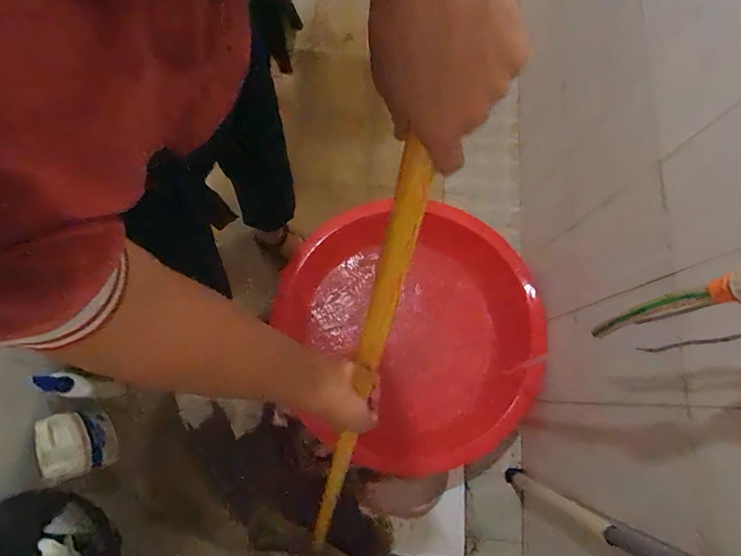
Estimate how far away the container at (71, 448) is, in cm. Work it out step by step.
Edge pixels: (34, 448), (118, 448)
True span ≈ 19.6 cm
Span in the image = 118 − 34 = 84 px
Focal length ≈ 420 px
Distance = focal length × true span / span in the image = 420 × 19.6 / 84 = 98.0 cm
